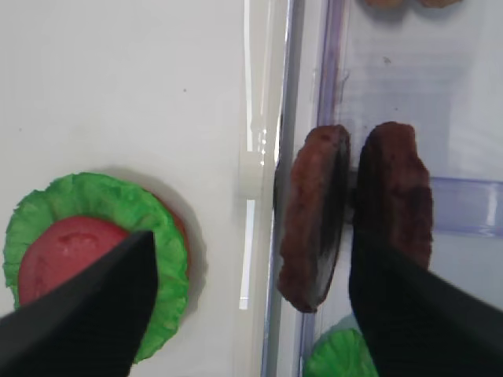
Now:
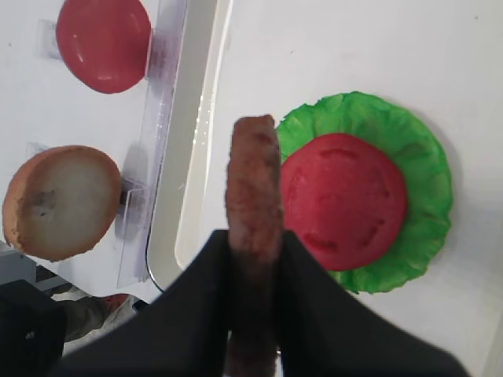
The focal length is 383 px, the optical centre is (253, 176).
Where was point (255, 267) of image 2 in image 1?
moved
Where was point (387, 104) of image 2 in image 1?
[116, 181]
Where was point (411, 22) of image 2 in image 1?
[128, 97]
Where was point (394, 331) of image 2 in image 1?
on the gripper
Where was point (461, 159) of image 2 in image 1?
[196, 216]
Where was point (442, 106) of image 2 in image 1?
[171, 172]
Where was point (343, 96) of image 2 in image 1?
[73, 178]
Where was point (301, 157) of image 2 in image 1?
[41, 246]
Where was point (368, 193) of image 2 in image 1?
hidden
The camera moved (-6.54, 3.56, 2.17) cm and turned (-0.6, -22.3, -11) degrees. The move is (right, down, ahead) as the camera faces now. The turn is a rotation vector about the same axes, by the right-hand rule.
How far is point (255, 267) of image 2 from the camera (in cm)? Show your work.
Same point in image 1: it moved, so can't triangulate
Estimated depth: about 9.6 cm
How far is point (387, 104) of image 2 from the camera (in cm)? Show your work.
Same point in image 1: (116, 181)
Lens distortion: small
With the camera's turn undone = (116, 181) rotated by (0.6, 22.3, 11) degrees = (271, 166)
Shift in x = 271 - 387 = -116 px
Pixels from centre = 271 - 253 = 18 px
Depth = (focal length * move right - pixels from centre * move ahead) / shift = (383 * (-6.54) - 18 * 2.17) / (-116) = (-2504.82 - 39.06) / (-116) = -2543.88 / (-116) = 21.9 cm
